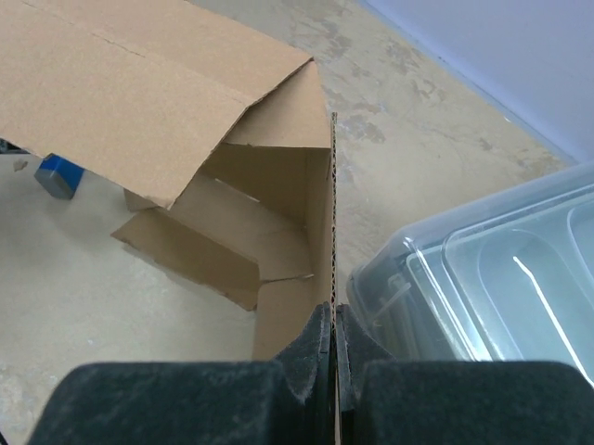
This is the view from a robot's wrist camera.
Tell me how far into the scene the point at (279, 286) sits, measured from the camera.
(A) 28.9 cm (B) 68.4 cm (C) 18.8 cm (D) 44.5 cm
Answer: D
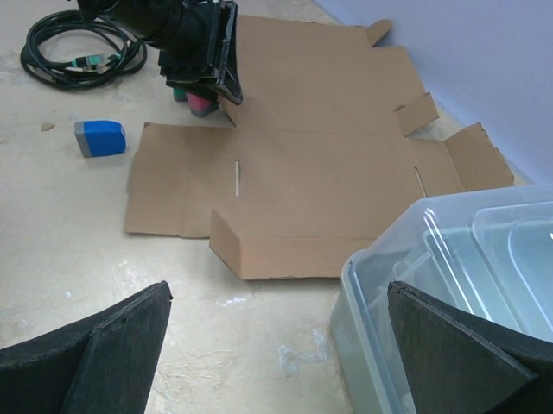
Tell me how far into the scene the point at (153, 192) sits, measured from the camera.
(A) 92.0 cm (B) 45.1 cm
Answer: B
